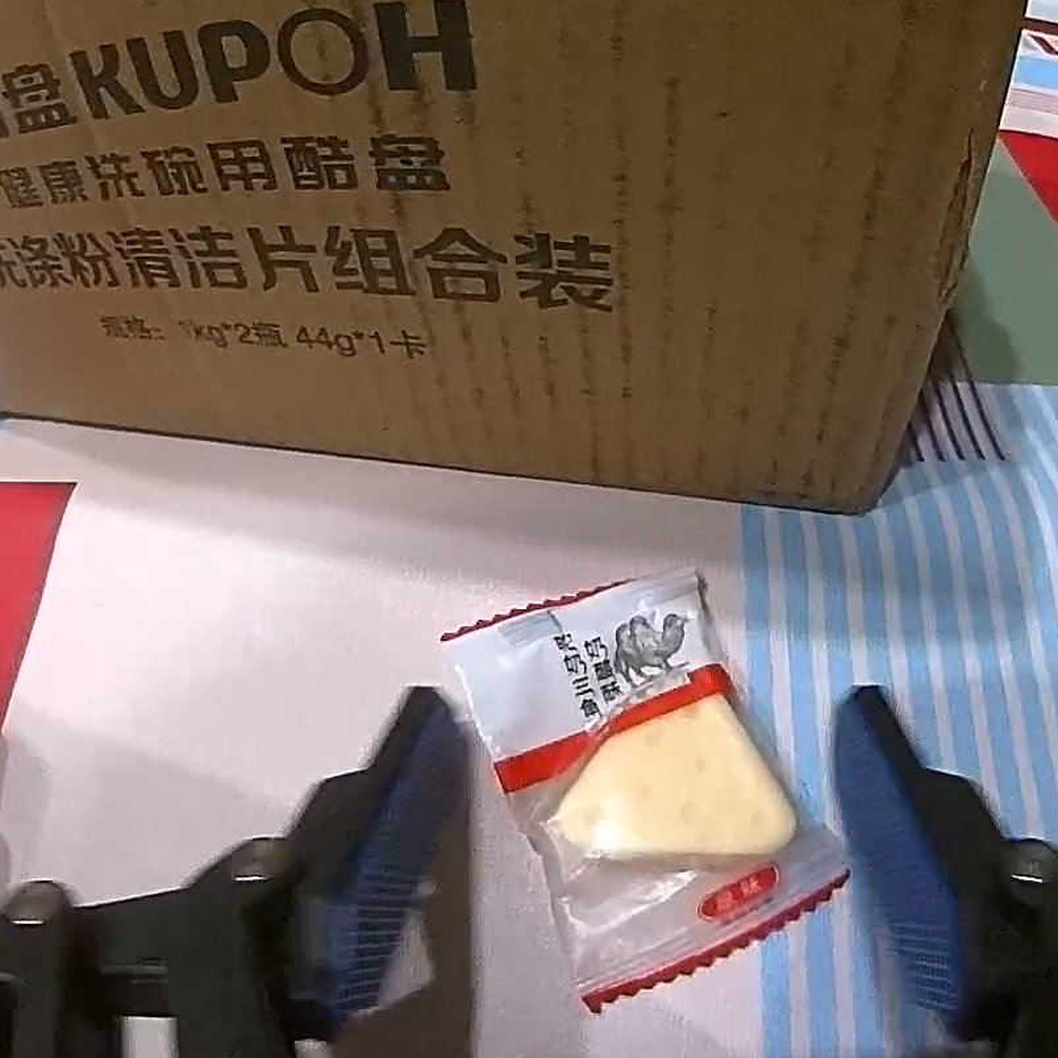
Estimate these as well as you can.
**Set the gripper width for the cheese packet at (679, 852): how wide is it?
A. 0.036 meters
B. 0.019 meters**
A. 0.036 meters

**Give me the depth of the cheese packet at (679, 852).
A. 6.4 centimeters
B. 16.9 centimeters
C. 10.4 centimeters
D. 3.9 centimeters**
C. 10.4 centimeters

